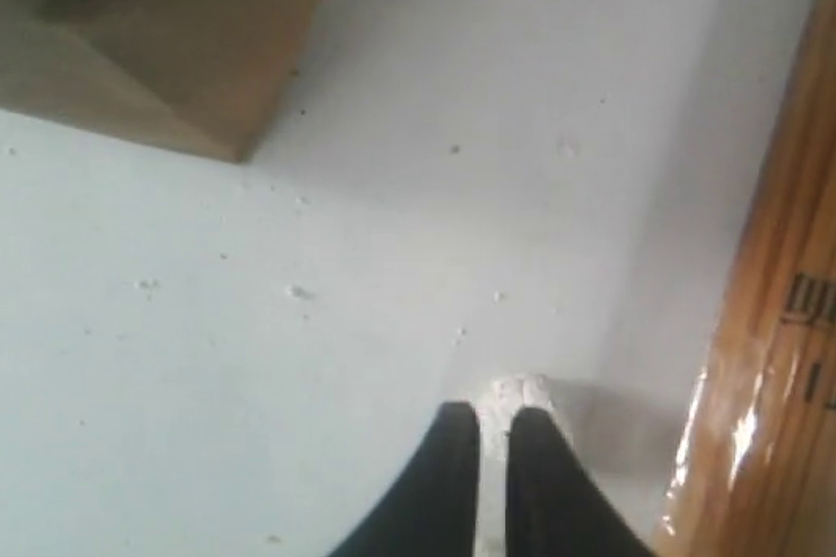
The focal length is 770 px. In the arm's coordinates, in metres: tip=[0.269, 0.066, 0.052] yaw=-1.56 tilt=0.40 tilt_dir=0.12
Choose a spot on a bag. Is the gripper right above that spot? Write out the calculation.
Bag: at (159, 38)
Spot straight below the gripper: (507, 441)
Gap right in the image ≈ -0.054 m
Gap up in the image ≈ 0.070 m
Image right, in the arm's axes = (cos(yaw), sin(yaw)) = (cos(-1.56), sin(-1.56)) = (0.011, -1.000)
Image up, in the arm's axes = (-sin(yaw), cos(yaw)) = (1.000, 0.011)
Move = gap right × image right + gap up × image up = -0.054 × (0.011, -1.000) + 0.070 × (1.000, 0.011) = (0.069, 0.055) m
Target = tip + move = (0.269, 0.066) + (0.069, 0.055) = (0.338, 0.121) m
Length of the move = √(0.069² + 0.055²) = 0.088 m
Lined up (within 0.02 m)? 0.088 ≥ 0.02, so no
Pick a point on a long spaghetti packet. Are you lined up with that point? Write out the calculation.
Long spaghetti packet: at (832, 515)
Spot straight below the gripper: (507, 441)
Gap right in the image ≈ 0.057 m
Gap up in the image ≈ -0.007 m
Image right, in the arm's axes = (cos(yaw), sin(yaw)) = (cos(-1.56), sin(-1.56)) = (0.011, -1.000)
Image up, in the arm's axes = (-sin(yaw), cos(yaw)) = (1.000, 0.011)
Move = gap right × image right + gap up × image up = 0.057 × (0.011, -1.000) + (-0.007) × (1.000, 0.011) = (-0.006, -0.057) m
Target = tip + move = (0.269, 0.066) + (-0.006, -0.057) = (0.263, 0.009) m
Length of the move = √((-0.006)² + (-0.057)²) = 0.057 m
Lined up (within 0.02 m)? 0.057 ≥ 0.02, so no
